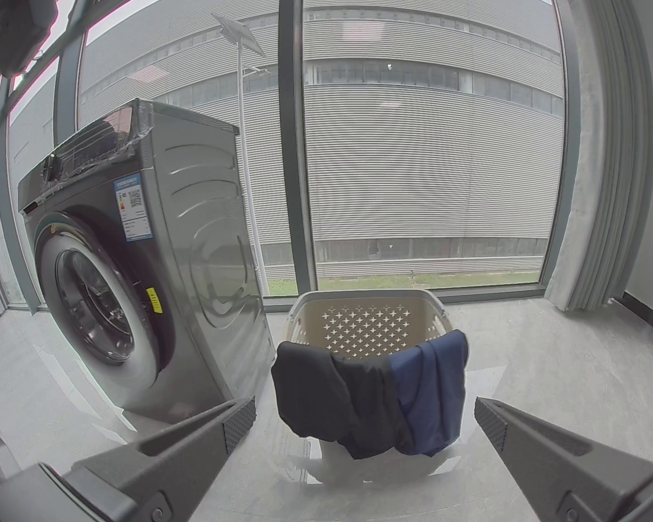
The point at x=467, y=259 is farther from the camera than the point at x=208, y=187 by 24.8 inches.
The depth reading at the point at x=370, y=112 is 37.1 inches.
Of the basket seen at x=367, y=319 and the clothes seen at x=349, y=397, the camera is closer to the clothes.
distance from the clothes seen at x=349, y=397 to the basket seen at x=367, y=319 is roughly 11.6 inches
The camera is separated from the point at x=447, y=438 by 16.1 inches.
